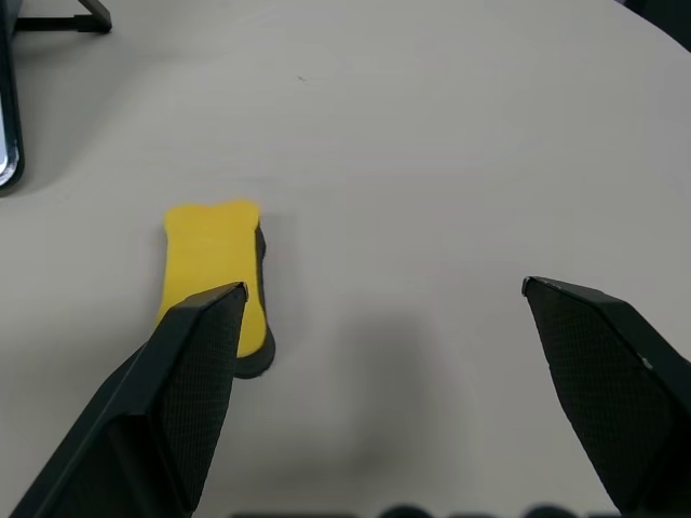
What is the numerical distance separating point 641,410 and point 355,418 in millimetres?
85

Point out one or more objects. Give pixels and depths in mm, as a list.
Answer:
- eraser [209,263]: 145 mm

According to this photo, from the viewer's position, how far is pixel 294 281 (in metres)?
0.165

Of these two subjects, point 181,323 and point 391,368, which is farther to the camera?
point 391,368

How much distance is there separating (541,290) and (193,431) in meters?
0.077

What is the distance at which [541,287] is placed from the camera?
9.6 cm

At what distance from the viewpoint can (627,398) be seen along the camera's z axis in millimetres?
67

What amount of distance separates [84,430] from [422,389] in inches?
4.17

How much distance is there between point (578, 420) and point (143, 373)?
7.8 centimetres

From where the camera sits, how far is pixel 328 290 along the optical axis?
16.4 centimetres

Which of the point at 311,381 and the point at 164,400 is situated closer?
the point at 164,400

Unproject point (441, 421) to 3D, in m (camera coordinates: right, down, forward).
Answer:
(0.031, 0.051, 0.132)

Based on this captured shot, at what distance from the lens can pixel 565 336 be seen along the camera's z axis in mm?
86

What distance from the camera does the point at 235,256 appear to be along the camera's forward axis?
0.148 metres

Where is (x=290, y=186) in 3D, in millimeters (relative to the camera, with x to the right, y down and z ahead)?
(-22, -33, 195)

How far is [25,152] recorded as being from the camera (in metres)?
0.190

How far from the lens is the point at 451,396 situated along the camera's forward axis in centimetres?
13.8
